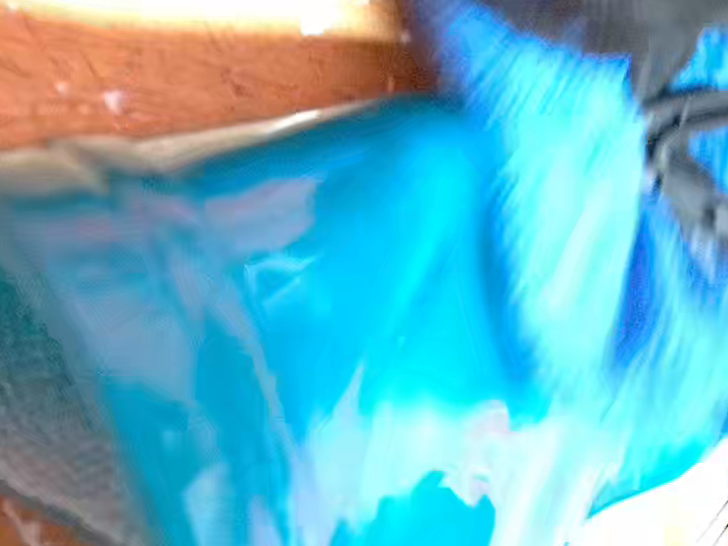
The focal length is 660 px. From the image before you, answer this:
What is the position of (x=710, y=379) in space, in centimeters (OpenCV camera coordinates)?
(8.4, 2.5, 16.9)

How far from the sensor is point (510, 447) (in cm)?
15.0

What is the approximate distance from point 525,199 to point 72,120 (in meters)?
0.084

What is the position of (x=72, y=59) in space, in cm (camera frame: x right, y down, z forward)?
(-3.9, -2.7, 8.8)

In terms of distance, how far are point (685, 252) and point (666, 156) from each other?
0.023 meters

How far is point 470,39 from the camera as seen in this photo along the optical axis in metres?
0.126

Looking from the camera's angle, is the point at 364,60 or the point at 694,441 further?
the point at 694,441

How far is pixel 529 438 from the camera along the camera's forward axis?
0.506 ft

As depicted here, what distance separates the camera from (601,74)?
13.5cm

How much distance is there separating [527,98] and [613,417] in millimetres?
81

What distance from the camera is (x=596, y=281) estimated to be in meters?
0.152

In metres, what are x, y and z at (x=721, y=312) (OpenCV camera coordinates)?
(0.082, 0.009, 0.163)

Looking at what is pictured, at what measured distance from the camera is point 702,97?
14.5cm

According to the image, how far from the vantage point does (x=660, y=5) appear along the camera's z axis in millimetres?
123

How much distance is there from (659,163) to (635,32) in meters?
0.032

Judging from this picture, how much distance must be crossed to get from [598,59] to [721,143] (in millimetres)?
40

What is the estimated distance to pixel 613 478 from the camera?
0.187 metres

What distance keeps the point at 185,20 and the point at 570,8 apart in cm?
7.0

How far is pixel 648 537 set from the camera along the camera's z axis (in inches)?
15.70
